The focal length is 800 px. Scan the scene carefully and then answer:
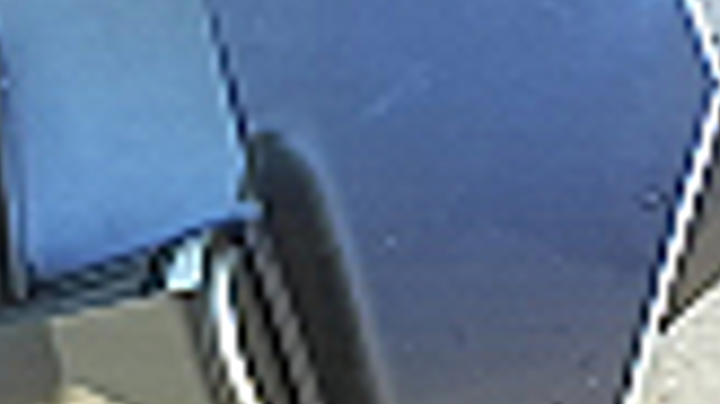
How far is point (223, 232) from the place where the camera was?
382mm

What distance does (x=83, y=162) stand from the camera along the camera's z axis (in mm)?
492

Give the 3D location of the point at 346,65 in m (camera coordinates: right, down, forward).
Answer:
(-0.008, -0.068, 0.410)

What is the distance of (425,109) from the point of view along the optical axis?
395mm

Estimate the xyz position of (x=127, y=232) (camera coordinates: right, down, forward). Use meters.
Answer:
(-0.139, 0.018, 0.464)

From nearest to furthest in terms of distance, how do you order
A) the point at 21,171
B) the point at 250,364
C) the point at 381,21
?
the point at 250,364 < the point at 381,21 < the point at 21,171

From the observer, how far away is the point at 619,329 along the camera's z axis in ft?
1.171

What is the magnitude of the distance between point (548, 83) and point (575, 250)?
0.079 meters

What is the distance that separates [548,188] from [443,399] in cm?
10.8

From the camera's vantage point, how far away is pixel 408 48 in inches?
15.89

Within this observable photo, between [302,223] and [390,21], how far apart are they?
11.0 cm

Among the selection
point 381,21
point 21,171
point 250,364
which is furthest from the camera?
point 21,171

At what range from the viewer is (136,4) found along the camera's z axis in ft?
1.646

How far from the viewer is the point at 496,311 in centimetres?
36.8

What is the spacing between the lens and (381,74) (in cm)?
40.4

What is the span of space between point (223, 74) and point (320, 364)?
0.569 feet

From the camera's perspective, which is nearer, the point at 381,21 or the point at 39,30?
the point at 381,21

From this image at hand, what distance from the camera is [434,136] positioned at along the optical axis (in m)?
0.391

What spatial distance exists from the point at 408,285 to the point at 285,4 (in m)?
0.165

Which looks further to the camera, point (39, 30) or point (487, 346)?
point (39, 30)

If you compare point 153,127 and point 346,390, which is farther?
point 153,127

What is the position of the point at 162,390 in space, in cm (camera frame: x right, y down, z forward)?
(-7.5, 7.2, 29.1)

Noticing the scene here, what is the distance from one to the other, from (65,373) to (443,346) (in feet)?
0.597
